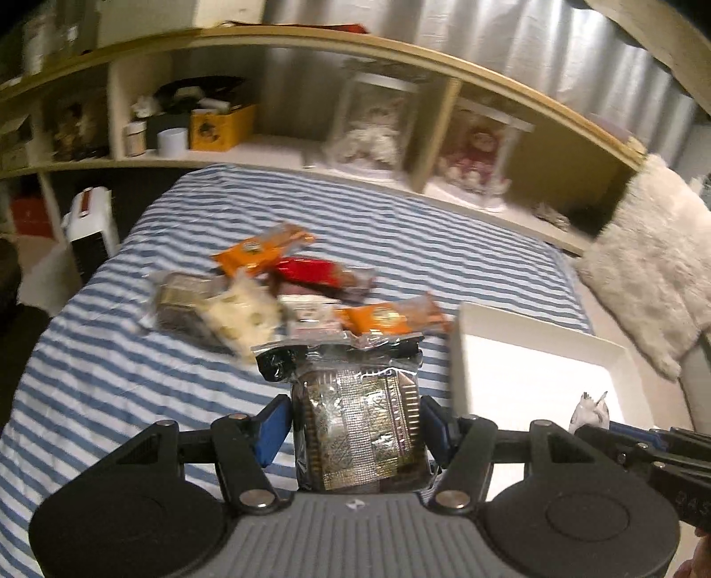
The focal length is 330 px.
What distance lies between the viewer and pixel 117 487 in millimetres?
54

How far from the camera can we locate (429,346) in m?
0.388

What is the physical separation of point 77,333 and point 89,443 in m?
0.131

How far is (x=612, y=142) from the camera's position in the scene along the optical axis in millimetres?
446

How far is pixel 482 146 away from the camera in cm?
60.5

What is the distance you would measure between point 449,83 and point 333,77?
1.242 feet

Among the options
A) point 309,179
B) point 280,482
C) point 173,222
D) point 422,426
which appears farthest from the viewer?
point 309,179

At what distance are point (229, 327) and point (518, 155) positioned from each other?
857 mm

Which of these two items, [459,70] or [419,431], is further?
[459,70]

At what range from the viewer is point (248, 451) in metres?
0.078

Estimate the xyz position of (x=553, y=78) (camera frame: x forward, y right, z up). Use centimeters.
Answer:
(59.0, 54.2, 66.8)

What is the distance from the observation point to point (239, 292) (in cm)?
31.3

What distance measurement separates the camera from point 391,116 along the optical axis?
21.76 inches

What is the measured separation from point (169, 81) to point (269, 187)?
54.5cm

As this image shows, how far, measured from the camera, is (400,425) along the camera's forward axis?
0.403 ft

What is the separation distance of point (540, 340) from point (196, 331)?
43.1cm

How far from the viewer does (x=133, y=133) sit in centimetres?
53.1

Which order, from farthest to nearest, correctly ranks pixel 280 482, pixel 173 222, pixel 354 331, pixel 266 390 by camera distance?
1. pixel 173 222
2. pixel 354 331
3. pixel 266 390
4. pixel 280 482

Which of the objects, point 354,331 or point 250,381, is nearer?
point 250,381

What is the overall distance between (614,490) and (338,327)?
31.2 cm

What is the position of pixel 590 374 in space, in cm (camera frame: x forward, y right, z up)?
(41.4, 36.3, -7.7)

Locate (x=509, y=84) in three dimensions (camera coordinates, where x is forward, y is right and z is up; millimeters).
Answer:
(421, 270, 419)

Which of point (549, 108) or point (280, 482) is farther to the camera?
point (549, 108)
